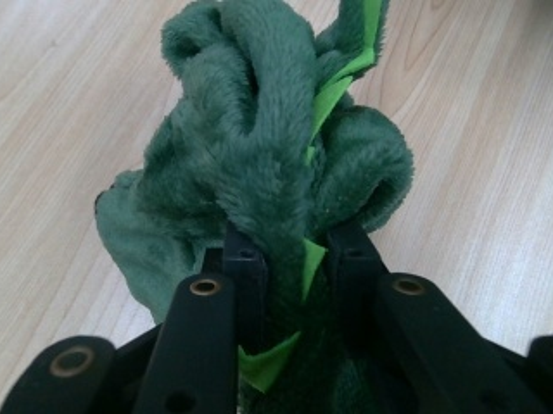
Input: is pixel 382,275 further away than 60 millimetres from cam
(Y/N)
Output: Y
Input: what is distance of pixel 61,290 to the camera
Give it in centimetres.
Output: 20.2 centimetres
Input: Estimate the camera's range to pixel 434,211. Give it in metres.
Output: 0.224 metres
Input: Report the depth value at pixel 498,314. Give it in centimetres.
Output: 21.5 centimetres
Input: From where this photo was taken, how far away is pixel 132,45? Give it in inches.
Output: 9.2 inches
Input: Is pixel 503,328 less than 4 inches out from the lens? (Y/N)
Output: N
